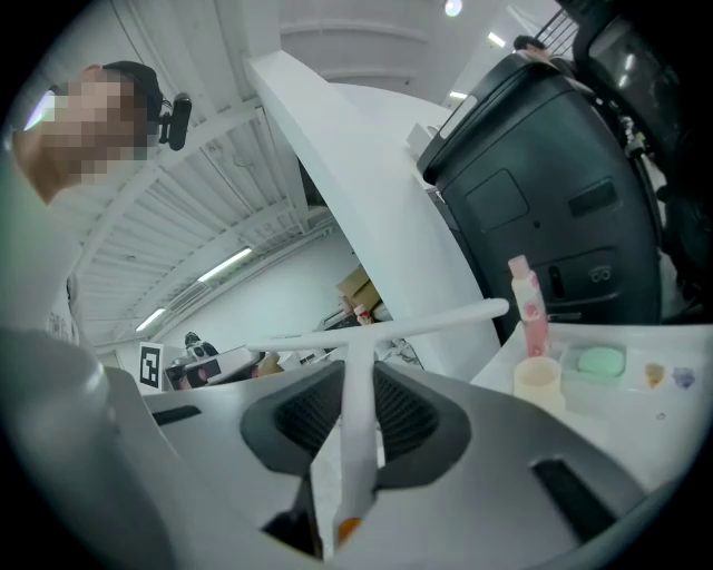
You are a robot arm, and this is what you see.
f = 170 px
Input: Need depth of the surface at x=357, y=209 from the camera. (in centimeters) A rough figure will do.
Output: 41
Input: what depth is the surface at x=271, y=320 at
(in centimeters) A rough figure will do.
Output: 360
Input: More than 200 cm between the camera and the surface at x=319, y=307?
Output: yes
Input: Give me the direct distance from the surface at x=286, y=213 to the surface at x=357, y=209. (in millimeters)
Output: 2870
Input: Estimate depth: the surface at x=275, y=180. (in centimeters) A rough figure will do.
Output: 203
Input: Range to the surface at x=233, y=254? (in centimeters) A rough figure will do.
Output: 260
